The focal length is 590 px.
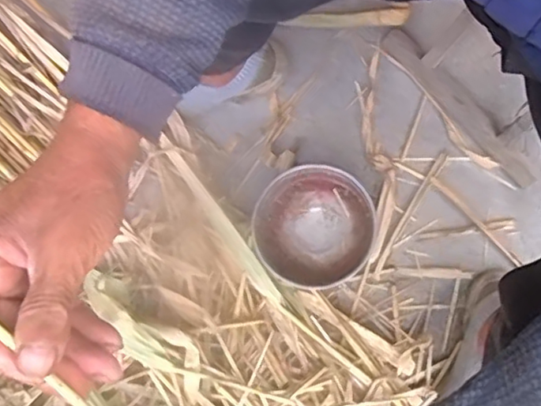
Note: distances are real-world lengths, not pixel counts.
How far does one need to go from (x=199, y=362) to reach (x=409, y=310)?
29.3cm

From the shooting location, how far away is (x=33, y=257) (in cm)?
29.2

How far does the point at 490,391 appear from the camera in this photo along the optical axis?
0.925ft

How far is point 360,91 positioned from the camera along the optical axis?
863 mm

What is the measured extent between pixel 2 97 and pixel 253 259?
378mm

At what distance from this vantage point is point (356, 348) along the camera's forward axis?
78.3 centimetres

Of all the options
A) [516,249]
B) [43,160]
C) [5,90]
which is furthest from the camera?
[516,249]

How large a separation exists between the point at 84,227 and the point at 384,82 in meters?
0.64

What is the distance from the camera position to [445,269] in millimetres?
815

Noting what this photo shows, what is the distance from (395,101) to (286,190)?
0.21 meters

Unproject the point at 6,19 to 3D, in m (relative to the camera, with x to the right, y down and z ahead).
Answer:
(-0.319, -0.223, 0.715)

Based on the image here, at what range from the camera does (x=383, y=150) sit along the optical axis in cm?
84.4

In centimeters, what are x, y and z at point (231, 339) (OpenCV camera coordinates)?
(-5.1, 18.2, 79.6)

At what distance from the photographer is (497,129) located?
816mm

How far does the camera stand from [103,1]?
32.0cm

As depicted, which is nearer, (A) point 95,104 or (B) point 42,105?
(A) point 95,104

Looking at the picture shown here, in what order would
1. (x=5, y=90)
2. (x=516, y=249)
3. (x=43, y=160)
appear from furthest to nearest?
1. (x=516, y=249)
2. (x=5, y=90)
3. (x=43, y=160)

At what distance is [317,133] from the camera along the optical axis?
0.86 meters

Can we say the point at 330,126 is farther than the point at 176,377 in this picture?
Yes

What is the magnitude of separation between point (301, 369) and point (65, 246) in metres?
0.56

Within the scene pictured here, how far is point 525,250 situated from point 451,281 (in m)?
0.11

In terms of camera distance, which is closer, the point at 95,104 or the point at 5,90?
the point at 95,104

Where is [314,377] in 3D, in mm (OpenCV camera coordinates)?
(59, 229, 776)
